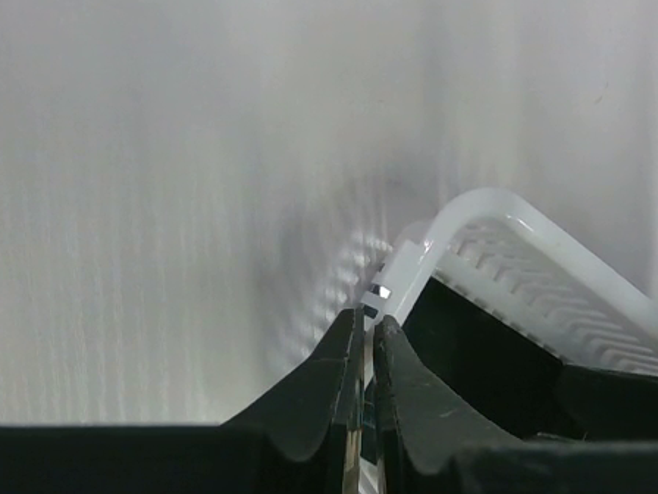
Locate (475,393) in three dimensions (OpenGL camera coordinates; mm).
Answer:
(52, -52, -199)

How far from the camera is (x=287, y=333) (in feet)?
0.601

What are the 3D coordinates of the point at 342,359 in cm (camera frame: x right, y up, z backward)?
(0.3, -2.1, -10.9)

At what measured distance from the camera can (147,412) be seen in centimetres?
17.1

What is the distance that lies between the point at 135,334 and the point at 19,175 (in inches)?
2.06

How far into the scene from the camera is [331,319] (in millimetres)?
188

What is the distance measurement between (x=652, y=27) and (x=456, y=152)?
0.104 metres

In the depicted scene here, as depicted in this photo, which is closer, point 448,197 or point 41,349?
point 41,349

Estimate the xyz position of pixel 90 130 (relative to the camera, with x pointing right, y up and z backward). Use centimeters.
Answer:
(-6.4, 3.1, -15.8)

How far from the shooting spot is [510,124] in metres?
0.203

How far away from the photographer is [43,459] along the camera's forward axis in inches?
1.32

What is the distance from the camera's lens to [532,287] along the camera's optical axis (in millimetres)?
195

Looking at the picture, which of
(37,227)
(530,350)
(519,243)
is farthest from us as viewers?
(530,350)

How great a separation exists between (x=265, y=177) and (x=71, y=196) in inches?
2.11

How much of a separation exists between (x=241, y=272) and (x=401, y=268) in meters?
0.049

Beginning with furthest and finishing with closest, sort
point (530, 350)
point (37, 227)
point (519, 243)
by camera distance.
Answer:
1. point (530, 350)
2. point (519, 243)
3. point (37, 227)

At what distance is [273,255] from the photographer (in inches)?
7.04

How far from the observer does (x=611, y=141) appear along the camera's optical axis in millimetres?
220

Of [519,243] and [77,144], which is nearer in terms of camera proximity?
[77,144]

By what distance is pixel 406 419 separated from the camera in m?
0.081

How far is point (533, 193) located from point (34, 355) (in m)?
0.172

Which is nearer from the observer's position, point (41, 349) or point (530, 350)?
point (41, 349)
